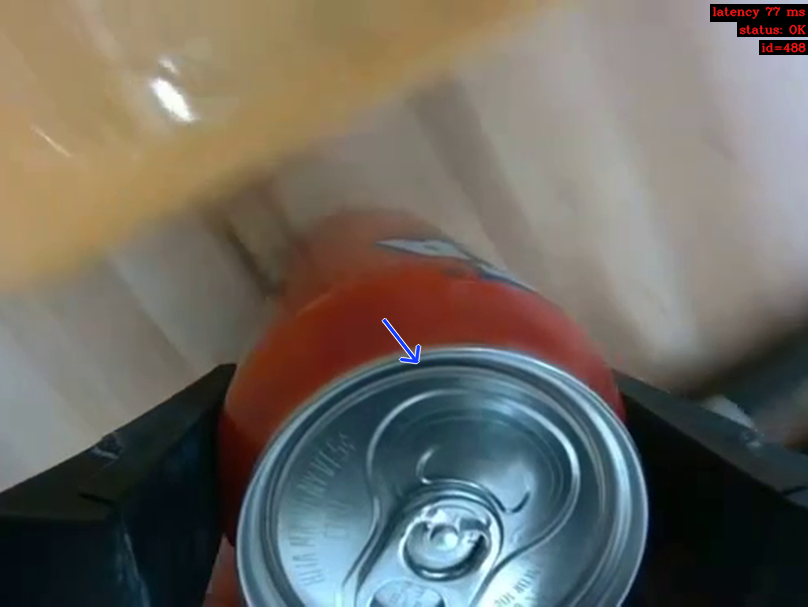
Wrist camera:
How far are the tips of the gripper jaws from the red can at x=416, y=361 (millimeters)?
43
